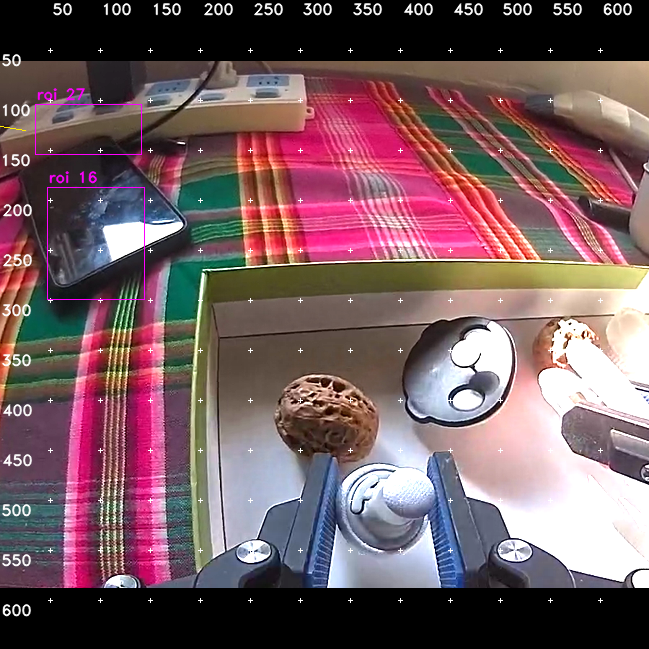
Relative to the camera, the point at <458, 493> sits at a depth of 93 mm.
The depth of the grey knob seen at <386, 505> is 98 mm.
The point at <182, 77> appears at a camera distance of 403 mm.
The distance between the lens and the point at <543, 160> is 329 mm.
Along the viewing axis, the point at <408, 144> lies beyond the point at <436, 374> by 160 mm.
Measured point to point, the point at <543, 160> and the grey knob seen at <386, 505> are 342 mm apart.
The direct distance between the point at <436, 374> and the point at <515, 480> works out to 48 mm.
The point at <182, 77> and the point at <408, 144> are 267 mm apart.
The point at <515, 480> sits 138 mm from the camera.
